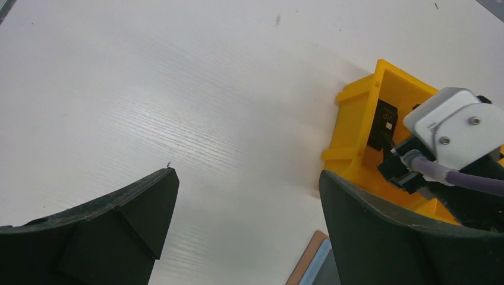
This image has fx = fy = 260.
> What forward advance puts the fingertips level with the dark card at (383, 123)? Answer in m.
0.193
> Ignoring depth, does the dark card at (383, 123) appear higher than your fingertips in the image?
yes
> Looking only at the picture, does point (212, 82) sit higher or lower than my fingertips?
higher
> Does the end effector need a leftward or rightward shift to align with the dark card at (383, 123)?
right
